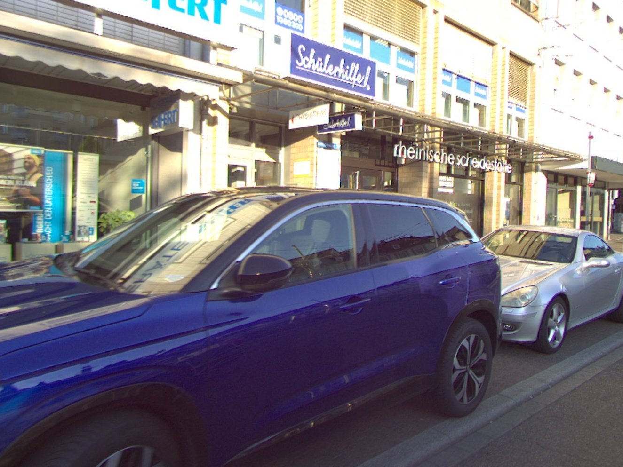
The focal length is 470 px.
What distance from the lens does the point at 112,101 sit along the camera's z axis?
712 cm

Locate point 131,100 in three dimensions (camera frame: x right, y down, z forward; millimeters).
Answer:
(-2623, -1863, 6636)

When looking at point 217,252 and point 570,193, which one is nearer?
point 217,252

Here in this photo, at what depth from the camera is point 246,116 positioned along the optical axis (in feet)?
30.1

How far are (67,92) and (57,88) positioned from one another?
0.35 metres

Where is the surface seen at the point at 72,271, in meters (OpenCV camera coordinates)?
(-1.34, 0.21, 2.58)

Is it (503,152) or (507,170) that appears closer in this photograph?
(503,152)

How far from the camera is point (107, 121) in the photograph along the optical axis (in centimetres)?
892

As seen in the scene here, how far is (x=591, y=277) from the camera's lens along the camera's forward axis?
18.9 feet

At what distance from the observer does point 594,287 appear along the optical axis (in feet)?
19.1

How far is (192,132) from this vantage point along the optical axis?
7.42 m

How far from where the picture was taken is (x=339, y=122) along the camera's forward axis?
8632 mm

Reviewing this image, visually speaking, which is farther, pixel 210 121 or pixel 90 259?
pixel 210 121

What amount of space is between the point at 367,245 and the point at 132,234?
156 cm

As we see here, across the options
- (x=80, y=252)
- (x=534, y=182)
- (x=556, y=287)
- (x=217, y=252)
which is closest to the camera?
(x=80, y=252)

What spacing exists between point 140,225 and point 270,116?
6743mm

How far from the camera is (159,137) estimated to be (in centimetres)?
697

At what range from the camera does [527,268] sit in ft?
18.0

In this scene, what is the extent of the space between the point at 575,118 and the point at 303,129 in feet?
45.4

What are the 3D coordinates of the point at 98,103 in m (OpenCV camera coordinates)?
(-3.44, -2.02, 7.36)

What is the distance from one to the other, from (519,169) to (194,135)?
12893mm

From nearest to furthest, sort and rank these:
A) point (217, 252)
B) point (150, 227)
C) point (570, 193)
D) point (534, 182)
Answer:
point (150, 227) → point (217, 252) → point (534, 182) → point (570, 193)

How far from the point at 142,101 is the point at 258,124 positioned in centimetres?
382
